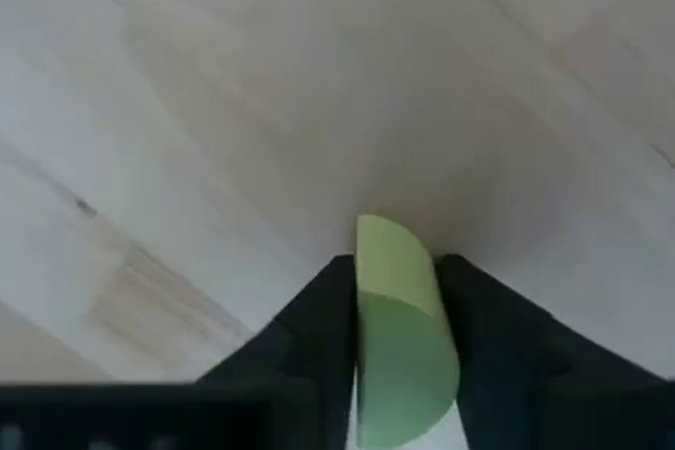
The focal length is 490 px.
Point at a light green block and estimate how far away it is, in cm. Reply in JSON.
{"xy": [397, 334], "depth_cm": 8.2}
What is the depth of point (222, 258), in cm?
11.3
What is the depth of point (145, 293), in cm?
12.3
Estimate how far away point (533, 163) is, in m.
0.09
